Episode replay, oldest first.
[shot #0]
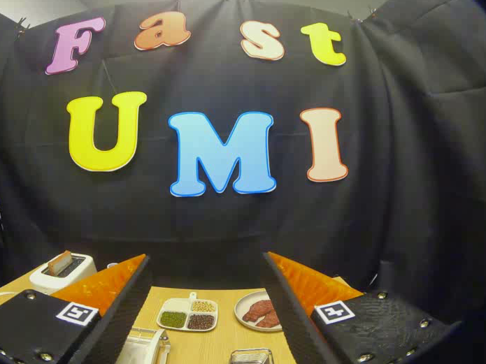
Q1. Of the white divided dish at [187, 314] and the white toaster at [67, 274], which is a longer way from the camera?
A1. The white divided dish

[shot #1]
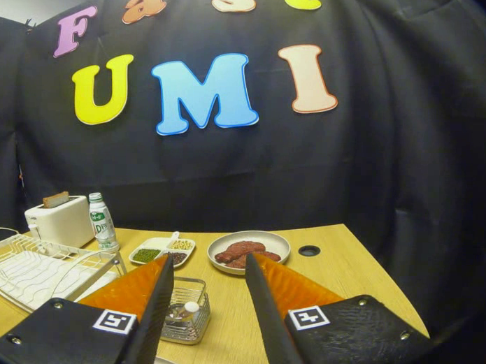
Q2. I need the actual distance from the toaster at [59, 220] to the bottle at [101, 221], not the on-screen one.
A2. 128 mm

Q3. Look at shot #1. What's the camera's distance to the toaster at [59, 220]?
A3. 462 mm

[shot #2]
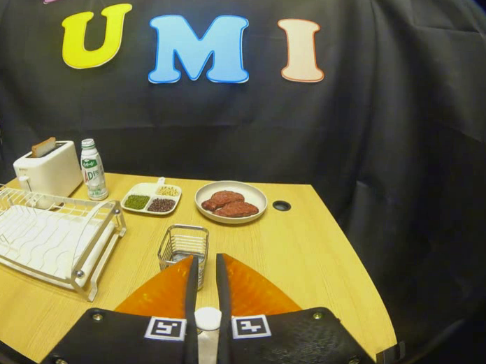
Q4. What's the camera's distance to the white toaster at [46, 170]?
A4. 432 mm

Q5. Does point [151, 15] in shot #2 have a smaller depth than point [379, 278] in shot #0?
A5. Yes

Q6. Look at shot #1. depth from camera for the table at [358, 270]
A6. 416 mm

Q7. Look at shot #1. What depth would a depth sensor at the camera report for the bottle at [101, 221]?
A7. 520 mm

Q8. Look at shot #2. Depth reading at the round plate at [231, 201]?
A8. 626 mm

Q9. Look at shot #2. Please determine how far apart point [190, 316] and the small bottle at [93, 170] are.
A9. 599 mm

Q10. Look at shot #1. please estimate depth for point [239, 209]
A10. 787 mm

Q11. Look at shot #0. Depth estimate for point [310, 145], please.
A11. 783 mm

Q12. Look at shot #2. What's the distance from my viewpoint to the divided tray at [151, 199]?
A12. 604 mm

